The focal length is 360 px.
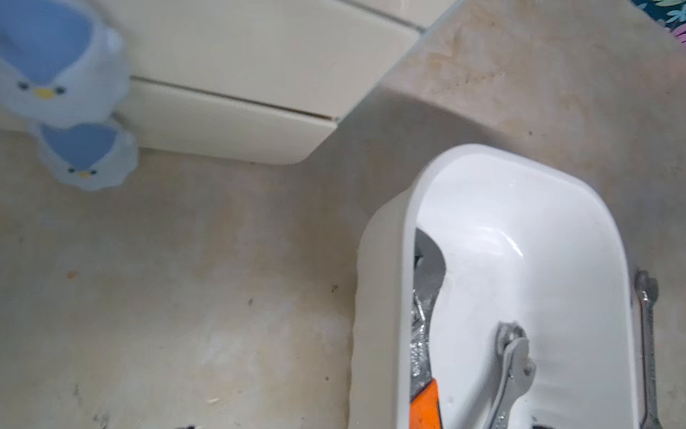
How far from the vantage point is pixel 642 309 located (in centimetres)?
31.5

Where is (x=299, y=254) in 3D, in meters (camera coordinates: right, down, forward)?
(-0.022, 0.020, 0.189)

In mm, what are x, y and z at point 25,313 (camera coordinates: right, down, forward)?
(-117, 35, 142)

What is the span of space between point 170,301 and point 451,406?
162 millimetres

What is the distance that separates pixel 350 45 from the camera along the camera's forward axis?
10.3cm

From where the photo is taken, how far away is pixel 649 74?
15.84 inches

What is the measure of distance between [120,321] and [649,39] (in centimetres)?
57.3

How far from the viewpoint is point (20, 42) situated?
0.254 feet

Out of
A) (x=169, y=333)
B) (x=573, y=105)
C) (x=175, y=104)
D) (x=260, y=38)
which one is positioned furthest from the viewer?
(x=573, y=105)

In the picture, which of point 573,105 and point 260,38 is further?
point 573,105

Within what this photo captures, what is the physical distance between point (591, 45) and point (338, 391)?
0.39 metres

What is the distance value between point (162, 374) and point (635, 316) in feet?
1.24

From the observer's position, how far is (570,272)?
8.32 inches

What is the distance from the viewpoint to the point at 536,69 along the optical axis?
305mm

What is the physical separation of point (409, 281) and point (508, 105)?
0.21 meters

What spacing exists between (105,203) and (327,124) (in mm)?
97

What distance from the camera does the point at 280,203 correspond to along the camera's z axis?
19.0cm

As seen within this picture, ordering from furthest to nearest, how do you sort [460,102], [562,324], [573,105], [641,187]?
[641,187], [573,105], [460,102], [562,324]

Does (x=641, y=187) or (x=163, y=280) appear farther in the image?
(x=641, y=187)

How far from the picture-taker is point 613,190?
0.33 meters

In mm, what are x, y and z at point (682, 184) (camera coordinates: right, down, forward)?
(400, -33, 397)

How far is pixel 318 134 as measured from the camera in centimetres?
15.4

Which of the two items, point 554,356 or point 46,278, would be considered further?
point 554,356
